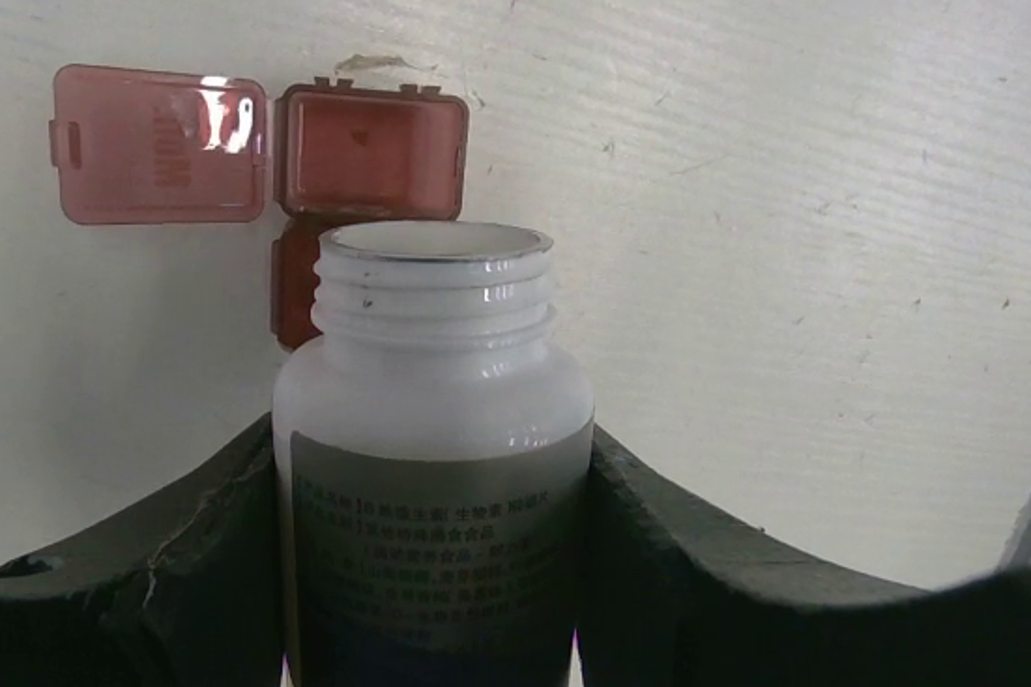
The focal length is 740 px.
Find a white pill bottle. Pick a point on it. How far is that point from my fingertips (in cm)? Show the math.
Where the fingertips would meet: at (433, 429), depth: about 14.9 cm
White pill bottle: at (435, 416), depth: about 9.6 cm
Ahead = object depth - fingertip depth = 9.6 - 14.9 = -5.3 cm
Right of the fingertips: about 0.0 cm
Down from the fingertips: about -0.8 cm
Distance = sqrt(ahead^2 + right^2 + down^2) = sqrt((-5.3)^2 + 0.0^2 + (-0.8)^2) = 5.4 cm
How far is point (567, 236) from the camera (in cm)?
18.5
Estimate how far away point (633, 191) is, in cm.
18.4
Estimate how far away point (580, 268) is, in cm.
18.8
